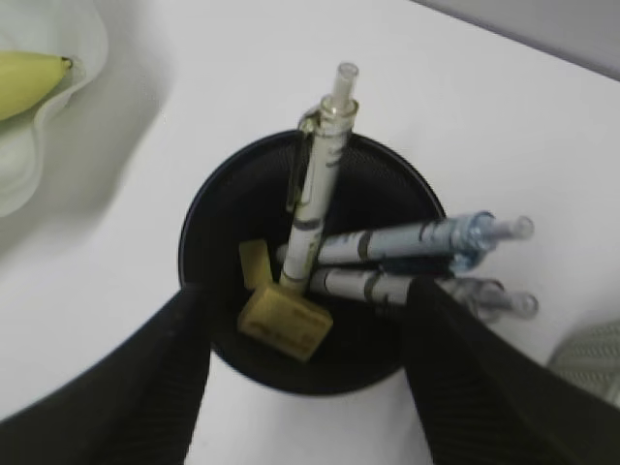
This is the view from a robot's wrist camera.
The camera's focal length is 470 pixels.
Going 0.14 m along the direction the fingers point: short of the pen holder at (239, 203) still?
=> No
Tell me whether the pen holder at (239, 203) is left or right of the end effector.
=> Left
